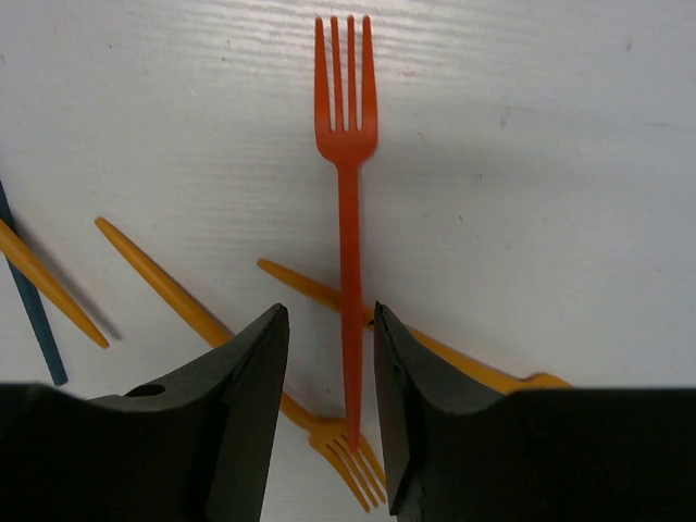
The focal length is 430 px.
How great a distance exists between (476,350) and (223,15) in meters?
0.17

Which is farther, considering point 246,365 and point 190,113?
point 190,113

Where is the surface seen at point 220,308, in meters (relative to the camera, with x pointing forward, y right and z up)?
(0.182, -0.055, -0.017)

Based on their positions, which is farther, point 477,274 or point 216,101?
point 477,274

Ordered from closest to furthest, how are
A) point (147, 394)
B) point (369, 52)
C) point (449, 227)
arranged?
point (147, 394) → point (369, 52) → point (449, 227)

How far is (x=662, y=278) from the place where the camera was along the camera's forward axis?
17.9 centimetres

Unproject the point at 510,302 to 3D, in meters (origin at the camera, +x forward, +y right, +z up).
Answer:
(0.182, 0.070, -0.015)

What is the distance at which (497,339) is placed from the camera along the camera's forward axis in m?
0.19

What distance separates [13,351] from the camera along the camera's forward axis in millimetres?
189

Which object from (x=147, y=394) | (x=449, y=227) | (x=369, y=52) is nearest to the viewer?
(x=147, y=394)

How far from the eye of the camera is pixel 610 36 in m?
0.15

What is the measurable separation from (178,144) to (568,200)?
151mm

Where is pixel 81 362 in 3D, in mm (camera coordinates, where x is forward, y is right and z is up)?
(192, -121, -43)

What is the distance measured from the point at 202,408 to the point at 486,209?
0.447 ft

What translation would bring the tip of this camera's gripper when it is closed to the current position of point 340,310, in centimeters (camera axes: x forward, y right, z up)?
(3.0, 0.3, -0.2)

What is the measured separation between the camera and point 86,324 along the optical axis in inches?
6.87

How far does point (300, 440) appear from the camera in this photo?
209 millimetres

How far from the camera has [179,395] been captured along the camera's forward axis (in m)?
0.07

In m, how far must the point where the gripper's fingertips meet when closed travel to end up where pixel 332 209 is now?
0.04

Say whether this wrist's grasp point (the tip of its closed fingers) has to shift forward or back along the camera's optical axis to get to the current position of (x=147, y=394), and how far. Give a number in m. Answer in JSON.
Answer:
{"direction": "back", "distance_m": 0.078}

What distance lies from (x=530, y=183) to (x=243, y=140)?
110mm

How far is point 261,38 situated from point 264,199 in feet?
0.18

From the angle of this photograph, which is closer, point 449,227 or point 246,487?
point 246,487

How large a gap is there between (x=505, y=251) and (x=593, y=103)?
0.204 ft

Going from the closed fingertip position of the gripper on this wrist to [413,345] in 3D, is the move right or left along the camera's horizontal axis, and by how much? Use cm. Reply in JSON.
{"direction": "right", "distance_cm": 2.2}

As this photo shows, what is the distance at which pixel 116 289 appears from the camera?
0.18 metres

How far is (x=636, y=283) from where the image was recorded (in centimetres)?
17.9
